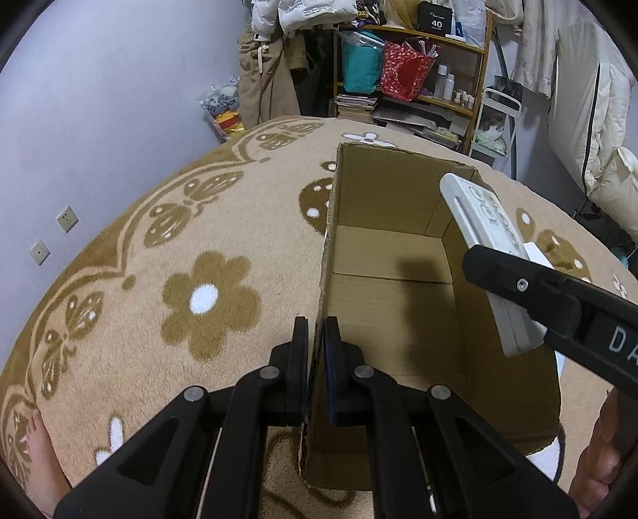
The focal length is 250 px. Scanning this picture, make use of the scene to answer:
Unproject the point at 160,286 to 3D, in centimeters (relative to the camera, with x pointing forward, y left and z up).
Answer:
(23.5, 17.4, -2.9)

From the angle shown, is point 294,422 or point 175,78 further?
point 175,78

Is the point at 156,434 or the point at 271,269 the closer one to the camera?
the point at 156,434

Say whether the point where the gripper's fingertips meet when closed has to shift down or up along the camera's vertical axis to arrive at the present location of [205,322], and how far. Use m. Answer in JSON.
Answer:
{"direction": "down", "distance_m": 0.023}

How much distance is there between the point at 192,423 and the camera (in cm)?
5.2

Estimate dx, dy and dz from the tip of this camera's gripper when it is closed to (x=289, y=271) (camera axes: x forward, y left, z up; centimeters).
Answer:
(11.5, 2.6, 2.4)

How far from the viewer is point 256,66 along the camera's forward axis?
83.2cm

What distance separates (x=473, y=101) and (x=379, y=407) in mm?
1216

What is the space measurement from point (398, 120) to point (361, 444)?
1207 mm

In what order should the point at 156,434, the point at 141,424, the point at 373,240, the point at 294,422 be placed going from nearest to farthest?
1. the point at 156,434
2. the point at 294,422
3. the point at 141,424
4. the point at 373,240

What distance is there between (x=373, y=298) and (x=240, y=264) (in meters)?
0.140

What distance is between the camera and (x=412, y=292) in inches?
9.08

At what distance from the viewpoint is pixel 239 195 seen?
33.4 cm

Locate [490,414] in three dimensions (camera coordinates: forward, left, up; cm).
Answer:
(12.3, -13.2, -11.7)

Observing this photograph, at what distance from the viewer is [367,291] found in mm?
231

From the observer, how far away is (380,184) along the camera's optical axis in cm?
22.9

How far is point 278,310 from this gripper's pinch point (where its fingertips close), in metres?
0.095

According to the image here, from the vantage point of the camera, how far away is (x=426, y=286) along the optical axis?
0.235 meters

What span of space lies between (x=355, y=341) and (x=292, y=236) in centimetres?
13.7

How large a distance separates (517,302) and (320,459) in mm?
164

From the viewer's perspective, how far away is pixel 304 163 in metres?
0.385

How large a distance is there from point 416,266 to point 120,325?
0.333 metres

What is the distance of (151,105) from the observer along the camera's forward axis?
0.743 metres

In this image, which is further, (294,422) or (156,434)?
(294,422)

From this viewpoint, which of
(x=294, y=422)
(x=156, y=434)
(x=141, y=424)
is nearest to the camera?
(x=156, y=434)

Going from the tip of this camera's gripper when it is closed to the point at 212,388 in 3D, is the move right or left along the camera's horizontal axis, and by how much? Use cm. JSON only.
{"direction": "left", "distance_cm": 8.5}

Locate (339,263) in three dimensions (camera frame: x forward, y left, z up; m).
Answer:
(0.250, -0.025, -0.003)
